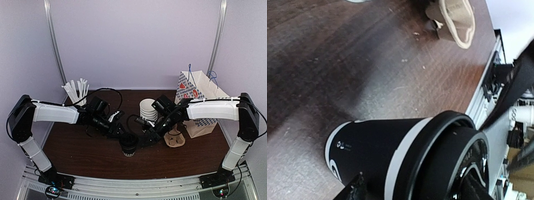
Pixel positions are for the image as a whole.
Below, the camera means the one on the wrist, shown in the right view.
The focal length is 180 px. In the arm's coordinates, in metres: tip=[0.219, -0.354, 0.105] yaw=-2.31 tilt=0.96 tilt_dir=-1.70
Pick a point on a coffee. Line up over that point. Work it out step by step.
Coffee: pixel (397, 160)
Going straight down, the gripper lands at: (413, 185)
Gap right in the picture ≈ -0.012 m
Gap up in the picture ≈ 0.018 m
Picture right, in the arm's axes = (cos(yaw), sin(yaw)) = (cos(-2.31), sin(-2.31)) = (-0.674, -0.739)
Picture up, in the arm's axes = (-sin(yaw), cos(yaw)) = (0.739, -0.674)
Move = gap right × picture right + gap up × picture up = -0.012 × (-0.674, -0.739) + 0.018 × (0.739, -0.674) = (0.021, -0.003) m
Goal = tip + move = (0.219, -0.354) + (0.021, -0.003) = (0.240, -0.357) m
Length of the move = √(0.021² + (-0.003)²) = 0.021 m
Lined up before the move (within 0.02 m)? 0.021 ≥ 0.02, so no
